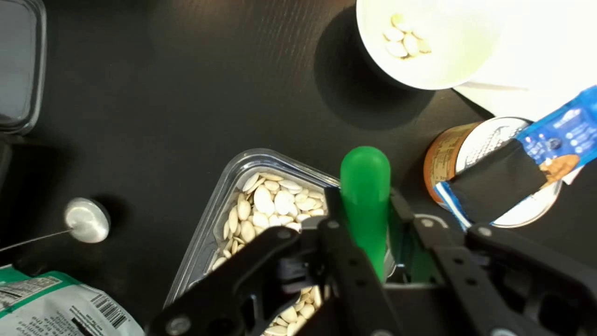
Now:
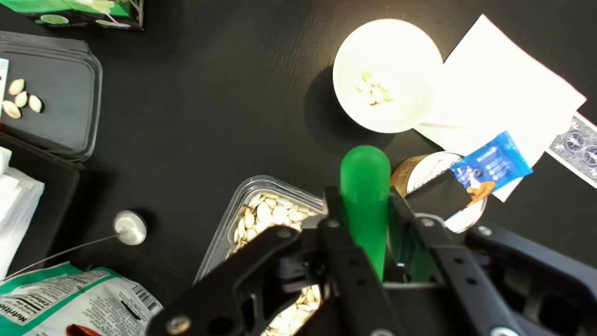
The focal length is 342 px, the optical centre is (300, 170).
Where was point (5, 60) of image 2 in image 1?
out of view
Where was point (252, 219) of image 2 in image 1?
[248, 208]
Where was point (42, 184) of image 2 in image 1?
out of view
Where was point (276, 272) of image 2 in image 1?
on the gripper
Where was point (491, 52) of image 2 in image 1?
out of view
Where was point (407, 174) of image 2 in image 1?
[455, 147]
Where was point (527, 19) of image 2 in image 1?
out of view
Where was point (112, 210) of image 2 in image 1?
[64, 198]
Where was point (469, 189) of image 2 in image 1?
[543, 166]
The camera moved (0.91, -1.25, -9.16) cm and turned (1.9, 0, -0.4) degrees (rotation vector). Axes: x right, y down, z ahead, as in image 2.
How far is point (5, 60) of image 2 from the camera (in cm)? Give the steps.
In image 1: out of view, so can't triangulate
Depth ≈ 38.2 cm
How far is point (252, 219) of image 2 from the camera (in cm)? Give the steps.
In image 1: (248, 208)
Lens distortion: small
Without the rotation = (248, 208) rotated by (-1.9, 0, 0.4) degrees = (247, 219)
Disparity in x = 247 − 252 = -5 px, too small to triangulate
Depth ≈ 36.3 cm
